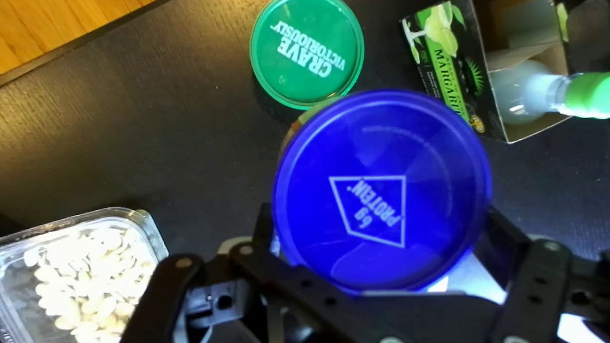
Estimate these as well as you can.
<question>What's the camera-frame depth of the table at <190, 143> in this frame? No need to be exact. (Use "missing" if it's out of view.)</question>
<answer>13in</answer>
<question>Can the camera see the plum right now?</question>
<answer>no</answer>
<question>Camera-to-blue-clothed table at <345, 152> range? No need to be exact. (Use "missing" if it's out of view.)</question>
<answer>missing</answer>
